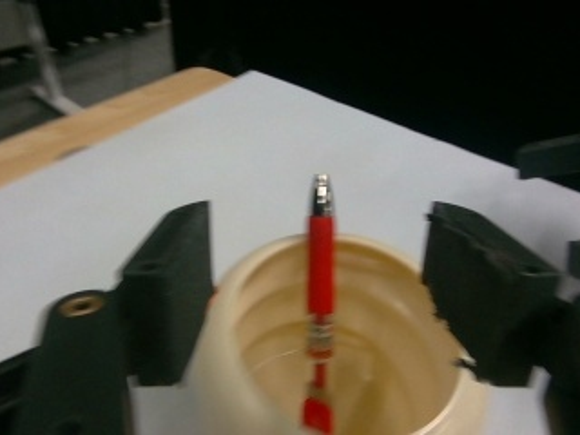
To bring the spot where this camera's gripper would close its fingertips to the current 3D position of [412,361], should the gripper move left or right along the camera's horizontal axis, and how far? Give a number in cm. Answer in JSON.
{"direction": "right", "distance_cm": 4.6}

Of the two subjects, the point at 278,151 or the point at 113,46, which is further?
the point at 113,46

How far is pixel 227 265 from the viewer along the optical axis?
274 mm

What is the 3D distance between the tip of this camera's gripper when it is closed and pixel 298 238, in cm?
4.9

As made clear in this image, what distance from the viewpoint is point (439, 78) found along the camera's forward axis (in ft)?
2.74

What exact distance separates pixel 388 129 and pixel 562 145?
0.20 metres

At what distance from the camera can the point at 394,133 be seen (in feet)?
1.42

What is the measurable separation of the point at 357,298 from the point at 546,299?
4.56 inches

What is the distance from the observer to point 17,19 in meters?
1.37

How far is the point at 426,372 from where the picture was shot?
0.16 meters

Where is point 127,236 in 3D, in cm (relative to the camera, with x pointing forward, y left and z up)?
(28.4, 11.8, -1.4)

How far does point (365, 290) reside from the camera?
0.584 feet

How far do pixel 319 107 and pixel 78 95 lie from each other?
1.67 meters

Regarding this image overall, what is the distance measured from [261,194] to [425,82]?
673 millimetres

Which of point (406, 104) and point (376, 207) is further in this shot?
point (406, 104)

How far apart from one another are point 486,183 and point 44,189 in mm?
390

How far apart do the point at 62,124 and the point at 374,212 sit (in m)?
0.35

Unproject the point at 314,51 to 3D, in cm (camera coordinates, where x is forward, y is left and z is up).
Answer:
(103.4, -6.4, 43.6)

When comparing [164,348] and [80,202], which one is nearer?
[164,348]

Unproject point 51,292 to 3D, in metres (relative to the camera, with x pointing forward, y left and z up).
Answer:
(0.243, 0.150, -0.047)

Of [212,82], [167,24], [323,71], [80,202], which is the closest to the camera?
[80,202]

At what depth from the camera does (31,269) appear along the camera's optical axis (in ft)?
0.84

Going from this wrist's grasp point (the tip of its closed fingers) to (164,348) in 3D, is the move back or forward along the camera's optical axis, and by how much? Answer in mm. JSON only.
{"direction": "back", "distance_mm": 40}

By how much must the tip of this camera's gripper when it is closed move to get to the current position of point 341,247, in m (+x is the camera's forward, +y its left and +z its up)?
(0.054, -0.014, -0.005)

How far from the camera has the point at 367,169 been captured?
0.38m

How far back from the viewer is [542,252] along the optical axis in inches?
12.29

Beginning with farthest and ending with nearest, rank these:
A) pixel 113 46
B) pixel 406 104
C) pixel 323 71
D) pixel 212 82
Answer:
pixel 113 46 > pixel 323 71 > pixel 406 104 > pixel 212 82
